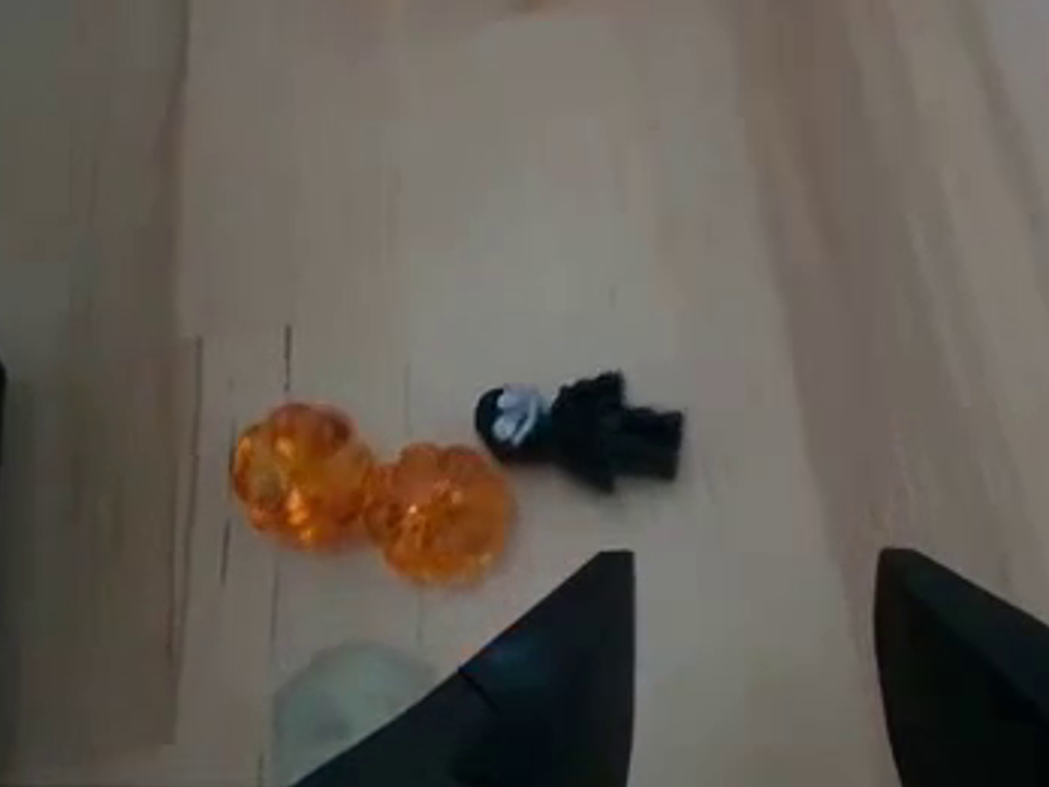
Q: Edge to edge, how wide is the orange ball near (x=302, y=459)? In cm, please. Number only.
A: 2.2
